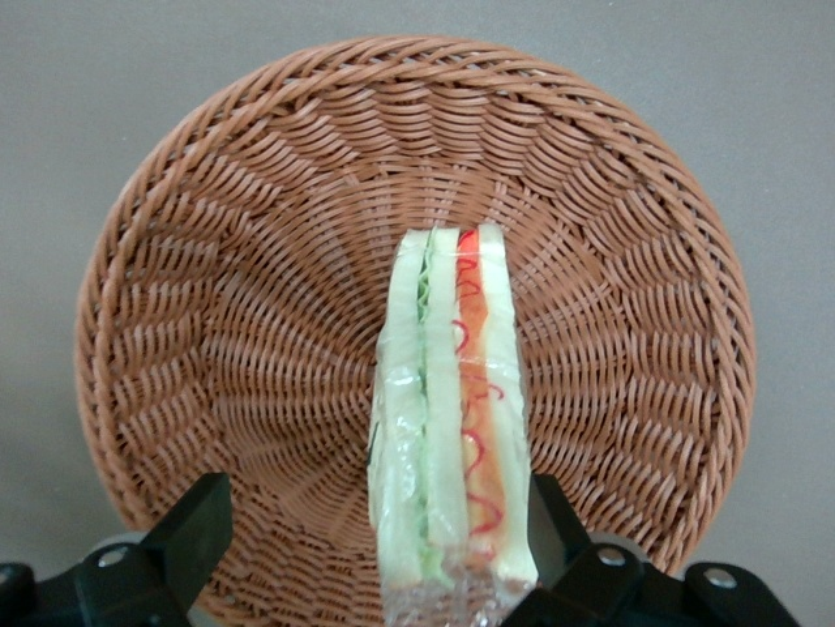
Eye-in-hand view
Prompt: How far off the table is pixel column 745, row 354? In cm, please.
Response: Around 5.5 cm

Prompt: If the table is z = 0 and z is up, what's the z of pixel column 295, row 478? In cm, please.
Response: Around 1.5 cm

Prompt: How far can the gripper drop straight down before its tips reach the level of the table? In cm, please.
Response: Around 11.3 cm

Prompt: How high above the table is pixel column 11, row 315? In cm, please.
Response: Around 0.0 cm

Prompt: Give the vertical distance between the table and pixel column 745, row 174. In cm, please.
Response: Around 0.0 cm

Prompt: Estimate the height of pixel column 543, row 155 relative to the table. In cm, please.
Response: Around 3.2 cm

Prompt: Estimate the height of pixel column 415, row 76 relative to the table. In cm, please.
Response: Around 5.0 cm

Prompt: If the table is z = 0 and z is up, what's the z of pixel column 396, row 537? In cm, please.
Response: Around 12.6 cm

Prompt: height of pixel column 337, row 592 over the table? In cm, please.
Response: Around 3.1 cm

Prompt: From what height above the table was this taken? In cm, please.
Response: Around 26.1 cm

